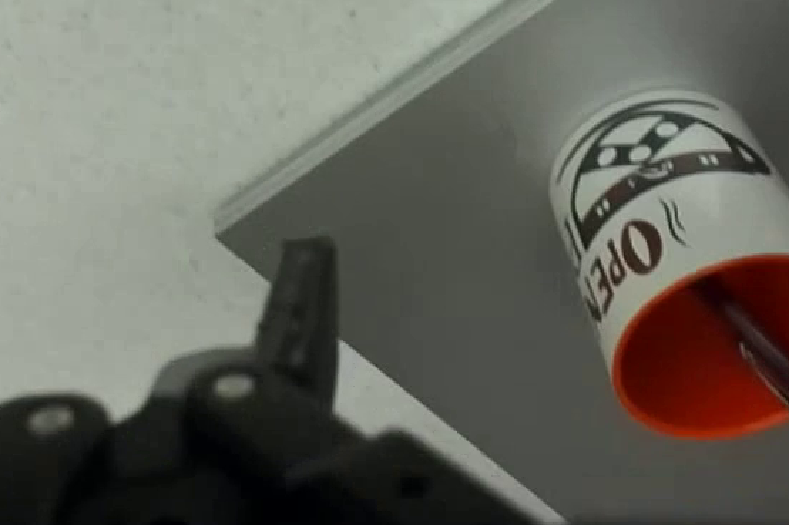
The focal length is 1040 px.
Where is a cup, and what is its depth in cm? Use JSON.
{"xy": [675, 208], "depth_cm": 33.5}
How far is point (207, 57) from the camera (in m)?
0.39
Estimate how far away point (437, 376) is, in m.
0.47
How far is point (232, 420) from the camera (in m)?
0.11
